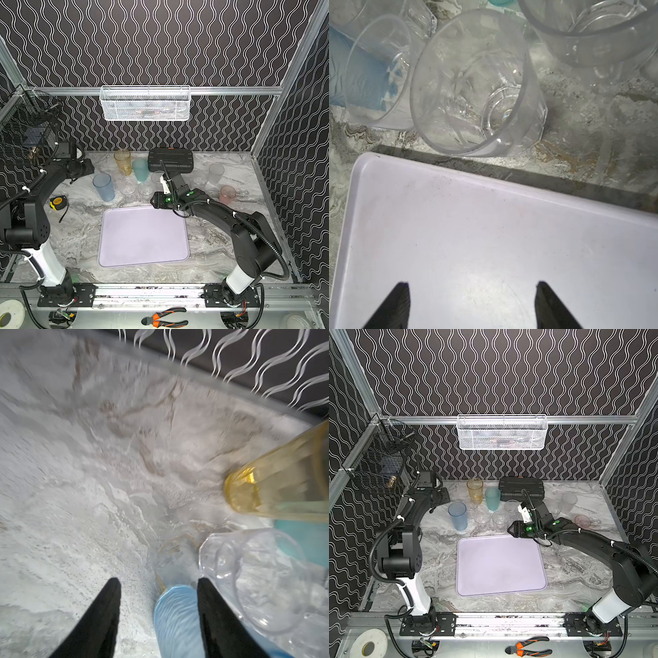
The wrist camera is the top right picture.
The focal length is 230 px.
Input: how far away is the spot at (x=618, y=99) from the camera in this shot
Output: 7.2 in
Input: Is the spot at (x=402, y=162) located more distant from the camera compared to the spot at (x=586, y=207)?
Output: Yes
Input: Check the photo: how much farther is the spot at (x=329, y=207) than the spot at (x=383, y=223)?
Output: 2.0 in
Input: Tell me how far into the scene the spot at (x=613, y=115) sits, measured from the camera.
Output: 7.2 in
